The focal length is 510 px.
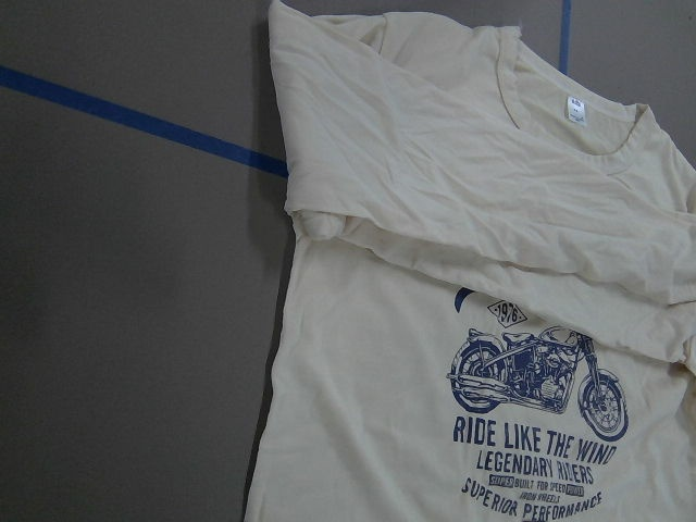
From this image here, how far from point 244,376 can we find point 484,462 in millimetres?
176

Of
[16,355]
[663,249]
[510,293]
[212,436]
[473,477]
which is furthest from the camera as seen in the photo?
[663,249]

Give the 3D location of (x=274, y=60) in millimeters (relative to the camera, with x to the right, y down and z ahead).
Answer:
(-45, -125, 311)

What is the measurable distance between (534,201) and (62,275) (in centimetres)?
32.5

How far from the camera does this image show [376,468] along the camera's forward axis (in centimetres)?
30.5

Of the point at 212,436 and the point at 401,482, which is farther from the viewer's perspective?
the point at 401,482

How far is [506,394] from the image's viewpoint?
359mm

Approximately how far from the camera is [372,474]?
0.304 metres

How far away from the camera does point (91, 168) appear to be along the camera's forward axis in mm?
261

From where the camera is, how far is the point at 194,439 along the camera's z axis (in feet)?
0.866

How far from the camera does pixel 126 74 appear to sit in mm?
275

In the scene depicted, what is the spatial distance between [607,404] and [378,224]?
250 mm

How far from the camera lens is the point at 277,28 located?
1.038 feet

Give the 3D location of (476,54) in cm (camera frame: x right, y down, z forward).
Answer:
(10.0, -16.2, 39.3)

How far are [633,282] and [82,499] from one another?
425mm

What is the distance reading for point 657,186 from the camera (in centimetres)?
47.6

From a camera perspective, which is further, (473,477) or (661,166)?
(661,166)

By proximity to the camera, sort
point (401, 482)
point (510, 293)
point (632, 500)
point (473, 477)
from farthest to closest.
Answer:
1. point (632, 500)
2. point (510, 293)
3. point (473, 477)
4. point (401, 482)

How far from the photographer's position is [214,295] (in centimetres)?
27.9

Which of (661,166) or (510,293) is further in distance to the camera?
(661,166)

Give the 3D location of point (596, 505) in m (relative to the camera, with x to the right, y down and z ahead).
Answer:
(0.186, 0.181, 0.378)

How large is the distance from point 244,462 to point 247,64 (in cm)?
23.2

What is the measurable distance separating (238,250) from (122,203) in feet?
0.214
